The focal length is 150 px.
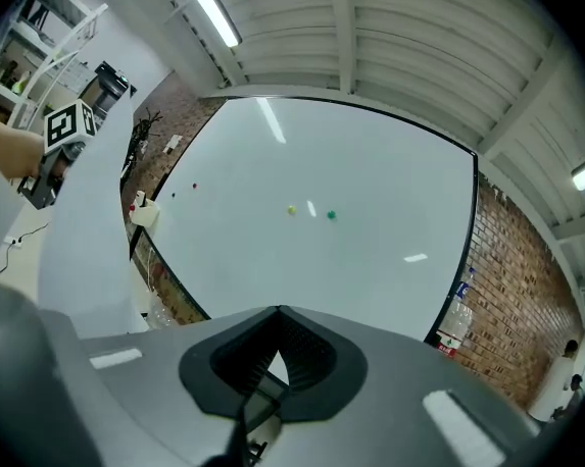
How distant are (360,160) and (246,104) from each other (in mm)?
627

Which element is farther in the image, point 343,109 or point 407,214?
point 343,109

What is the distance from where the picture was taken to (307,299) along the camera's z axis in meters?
0.34

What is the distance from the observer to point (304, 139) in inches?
18.13

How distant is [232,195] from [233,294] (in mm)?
308

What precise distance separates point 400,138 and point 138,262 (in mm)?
1869

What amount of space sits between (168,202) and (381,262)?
2.691 ft

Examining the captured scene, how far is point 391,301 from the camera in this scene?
300 millimetres

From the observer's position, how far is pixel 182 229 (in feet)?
1.65

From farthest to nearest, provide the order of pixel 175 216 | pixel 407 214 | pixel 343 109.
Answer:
pixel 175 216
pixel 343 109
pixel 407 214

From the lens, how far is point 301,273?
14.31 inches

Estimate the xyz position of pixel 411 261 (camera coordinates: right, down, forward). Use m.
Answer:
(0.276, 0.064, 0.309)

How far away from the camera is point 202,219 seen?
1.588ft

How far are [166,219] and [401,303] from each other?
85.0cm

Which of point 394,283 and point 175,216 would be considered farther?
point 175,216

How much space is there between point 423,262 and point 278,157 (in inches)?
19.54

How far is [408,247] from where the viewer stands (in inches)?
12.51

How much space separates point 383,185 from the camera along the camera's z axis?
365 millimetres

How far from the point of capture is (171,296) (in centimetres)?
65.5

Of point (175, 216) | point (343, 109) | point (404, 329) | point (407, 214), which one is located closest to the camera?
point (404, 329)

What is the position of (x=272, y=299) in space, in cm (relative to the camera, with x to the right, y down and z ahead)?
(-4.9, 16.4, 36.4)

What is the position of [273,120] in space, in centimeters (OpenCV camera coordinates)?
(-7.0, -44.2, 52.2)

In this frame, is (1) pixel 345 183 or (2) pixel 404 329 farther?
(1) pixel 345 183
